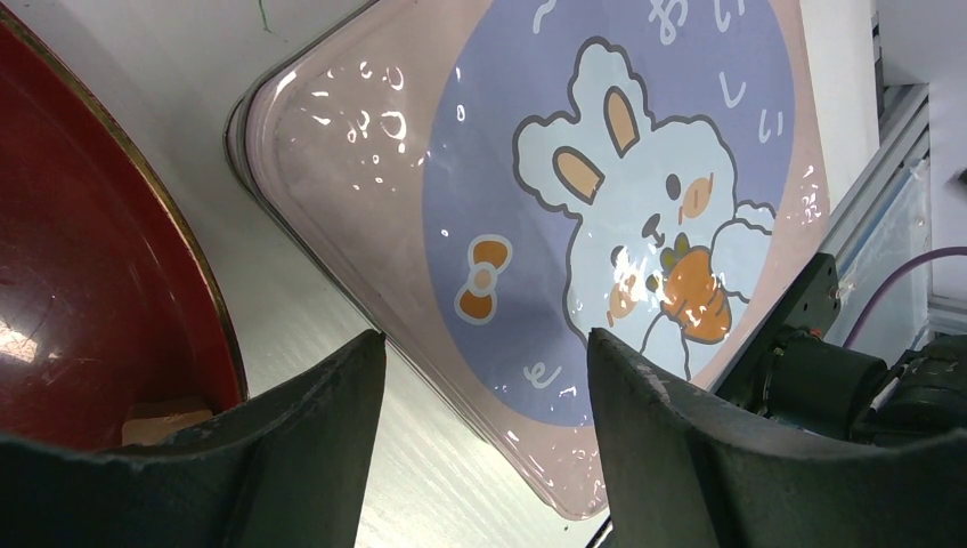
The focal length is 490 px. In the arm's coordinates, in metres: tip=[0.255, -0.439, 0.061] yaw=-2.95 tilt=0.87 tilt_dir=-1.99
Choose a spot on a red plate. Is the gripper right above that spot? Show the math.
Red plate: pixel (119, 337)
Going straight down, the gripper lands at: (485, 337)
Offset right in the image ≈ -0.092 m
Offset up in the image ≈ 0.006 m
Image right, in the arm's axes = (cos(yaw), sin(yaw)) = (cos(-2.95), sin(-2.95)) = (-0.982, -0.190)
Image up, in the arm's axes = (-sin(yaw), cos(yaw)) = (0.190, -0.982)
Move = offset right · image right + offset up · image up = -0.092 · (-0.982, -0.190) + 0.006 · (0.190, -0.982) = (0.091, 0.012) m
Goal = tip + move = (0.255, -0.439) + (0.091, 0.012) = (0.346, -0.427) m
Length of the move = √(0.091² + 0.012²) = 0.092 m
Lined up (within 0.02 m)? 0.092 ≥ 0.02, so no
